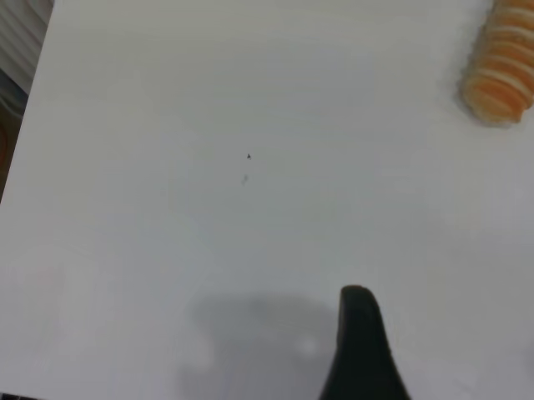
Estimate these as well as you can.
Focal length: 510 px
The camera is 441 mm above the work surface.
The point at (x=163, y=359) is 0 mm above the work surface.
